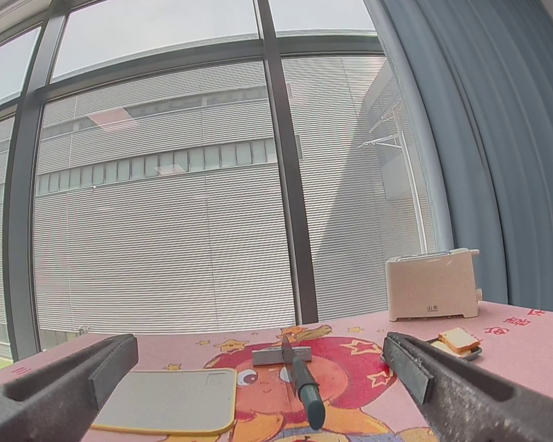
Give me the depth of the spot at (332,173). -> Estimated at 1.148 meters.
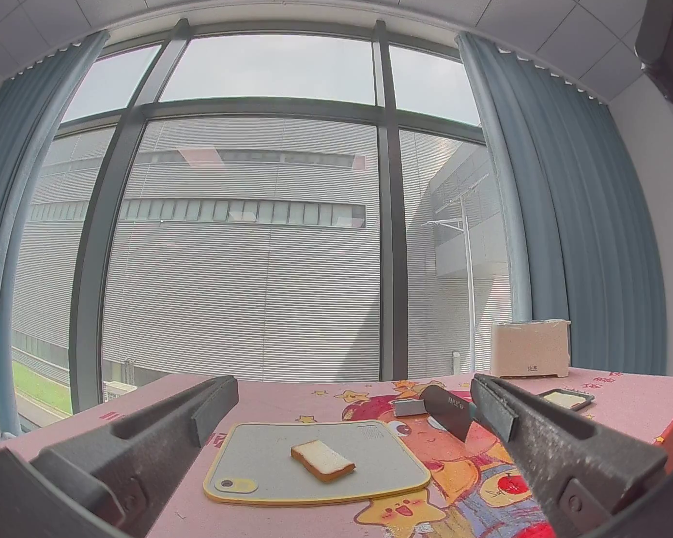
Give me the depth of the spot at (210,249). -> Estimated at 1.067 meters.
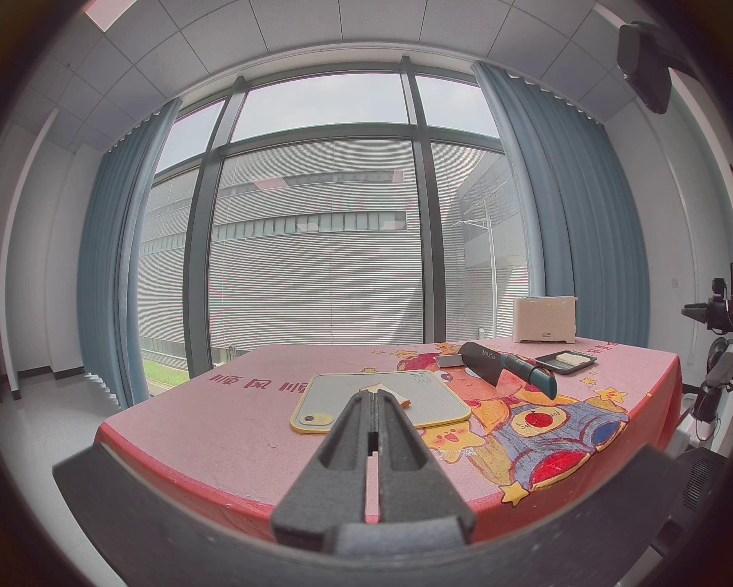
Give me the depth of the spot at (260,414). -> Estimated at 0.242 meters.
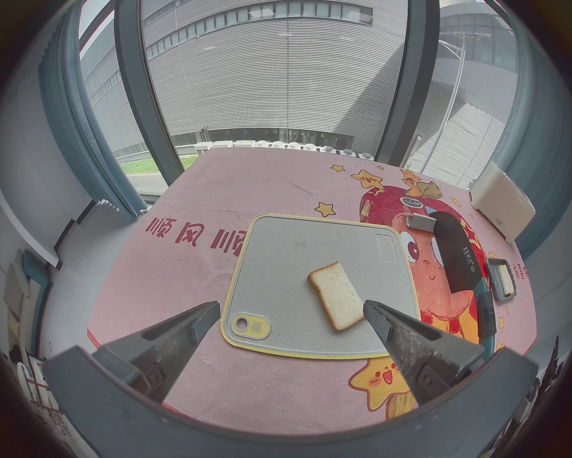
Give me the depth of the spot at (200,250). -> Estimated at 0.221 meters.
